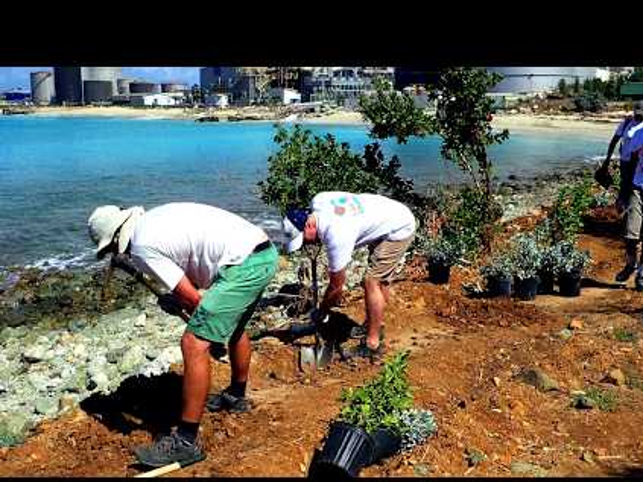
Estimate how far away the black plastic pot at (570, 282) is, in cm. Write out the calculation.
Edge pixels: (570, 272), (570, 297)
True size ≈ 28.8 cm
Size in the image = 297 − 272 = 25 px
Focal length ≈ 710 px
Depth = focal length × true size ÷ size in the image = 710 × 28.8 ÷ 25 = 817.9 cm
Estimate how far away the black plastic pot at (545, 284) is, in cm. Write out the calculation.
Edge pixels: (546, 272), (546, 294)
True size ≈ 27.3 cm
Size in the image = 294 − 272 = 22 px
Depth = focal length × true size ÷ size in the image = 710 × 27.3 ÷ 22 = 881.0 cm
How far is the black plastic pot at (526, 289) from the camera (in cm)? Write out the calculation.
Edge pixels: (514, 288), (538, 288)
True size ≈ 27.5 cm
Size in the image = 538 − 514 = 24 px
Depth = focal length × true size ÷ size in the image = 710 × 27.5 ÷ 24 = 813.5 cm
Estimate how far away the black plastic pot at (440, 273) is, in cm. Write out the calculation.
Edge pixels: (439, 259), (439, 284)
True size ≈ 32.7 cm
Size in the image = 284 − 259 = 25 px
Depth = focal length × true size ÷ size in the image = 710 × 32.7 ÷ 25 = 928.7 cm
